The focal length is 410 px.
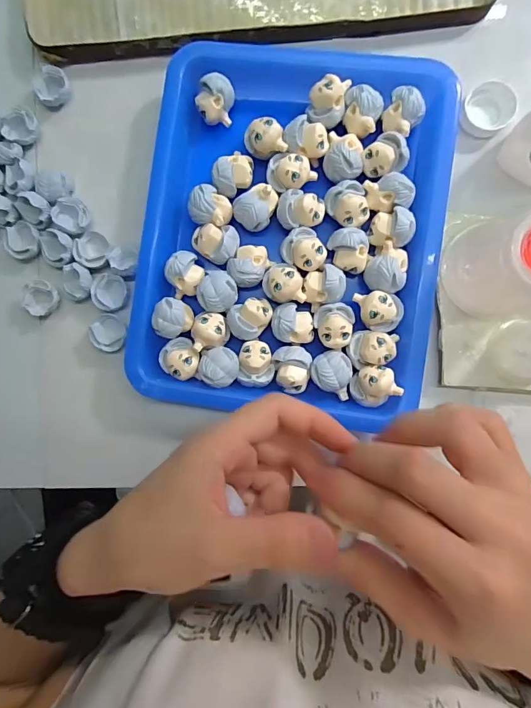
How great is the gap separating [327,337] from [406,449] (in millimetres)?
94

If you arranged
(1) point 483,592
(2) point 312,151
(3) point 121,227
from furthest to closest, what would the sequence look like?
(3) point 121,227
(2) point 312,151
(1) point 483,592

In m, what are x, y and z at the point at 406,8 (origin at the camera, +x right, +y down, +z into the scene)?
(0.089, -0.221, 0.249)

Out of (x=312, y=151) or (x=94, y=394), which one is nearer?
(x=312, y=151)

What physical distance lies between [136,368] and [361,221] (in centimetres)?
16.2

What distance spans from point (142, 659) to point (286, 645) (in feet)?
0.23

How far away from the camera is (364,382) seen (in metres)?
0.24

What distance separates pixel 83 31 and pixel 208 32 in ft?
0.29

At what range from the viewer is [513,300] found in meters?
0.25

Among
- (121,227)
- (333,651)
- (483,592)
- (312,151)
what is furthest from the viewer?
(121,227)

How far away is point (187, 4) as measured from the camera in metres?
0.25

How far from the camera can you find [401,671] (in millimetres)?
203

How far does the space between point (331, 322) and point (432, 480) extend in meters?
0.11

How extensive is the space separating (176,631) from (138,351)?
0.487 ft

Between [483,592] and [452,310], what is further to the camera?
[452,310]

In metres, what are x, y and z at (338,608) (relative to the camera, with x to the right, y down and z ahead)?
(0.041, 0.142, 0.243)

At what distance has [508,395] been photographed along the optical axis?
0.862 ft

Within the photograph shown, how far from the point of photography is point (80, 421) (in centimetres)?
27.1

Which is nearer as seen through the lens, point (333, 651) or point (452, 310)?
point (333, 651)

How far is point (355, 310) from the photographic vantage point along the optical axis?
246 millimetres

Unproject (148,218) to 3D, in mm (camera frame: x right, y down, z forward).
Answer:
(-72, -84, 243)

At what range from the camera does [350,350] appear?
246mm

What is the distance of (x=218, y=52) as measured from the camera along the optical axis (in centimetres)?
23.8
